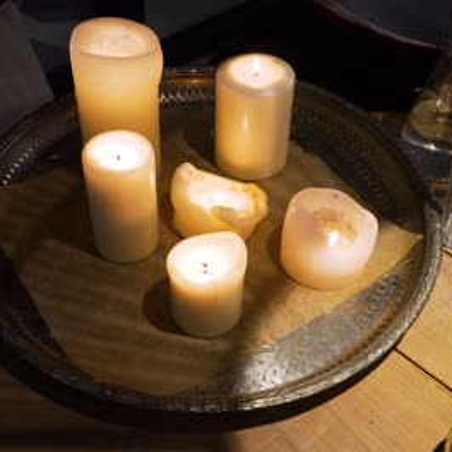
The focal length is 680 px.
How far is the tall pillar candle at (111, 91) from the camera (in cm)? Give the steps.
Edges: (89, 19), (85, 143)
Physical span ≈ 12.6 cm
Apparent span = √((89 - 85)² + (143 - 19)²) = 124 px
Distance = focal length · physical span / apparent span = 680 · 12.6 / 124 = 69.1 cm
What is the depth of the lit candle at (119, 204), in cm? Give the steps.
Edges: (116, 129), (134, 262)
Physical span ≈ 12.4 cm
Apparent span = √((134 - 116)² + (262 - 129)²) = 134 px
Distance = focal length · physical span / apparent span = 680 · 12.4 / 134 = 62.9 cm
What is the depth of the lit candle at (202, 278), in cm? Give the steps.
Edges: (206, 233), (206, 338)
Physical span ≈ 9.1 cm
Apparent span = 338 - 233 = 105 px
Distance = focal length · physical span / apparent span = 680 · 9.1 / 105 = 58.9 cm
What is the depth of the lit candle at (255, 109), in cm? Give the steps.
Edges: (254, 53), (254, 181)
Physical span ≈ 13.3 cm
Apparent span = 181 - 53 = 128 px
Distance = focal length · physical span / apparent span = 680 · 13.3 / 128 = 70.7 cm
